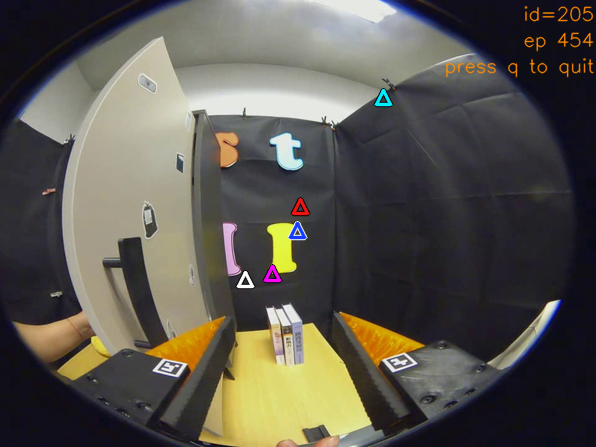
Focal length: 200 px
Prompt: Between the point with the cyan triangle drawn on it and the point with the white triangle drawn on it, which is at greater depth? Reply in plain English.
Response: The point with the white triangle drawn on it, by depth.

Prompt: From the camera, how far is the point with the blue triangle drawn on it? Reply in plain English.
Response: I'd estimate 21.2 inches.

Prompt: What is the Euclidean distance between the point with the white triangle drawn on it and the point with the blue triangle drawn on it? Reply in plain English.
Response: I'd say 8.1 inches.

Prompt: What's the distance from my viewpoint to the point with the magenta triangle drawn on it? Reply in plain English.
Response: It's 20.1 inches away.

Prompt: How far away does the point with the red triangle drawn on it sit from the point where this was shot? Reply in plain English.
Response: The camera is 21.5 inches from the point with the red triangle drawn on it.

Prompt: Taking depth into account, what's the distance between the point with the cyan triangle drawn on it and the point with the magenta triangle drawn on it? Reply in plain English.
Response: 22.7 inches or so.

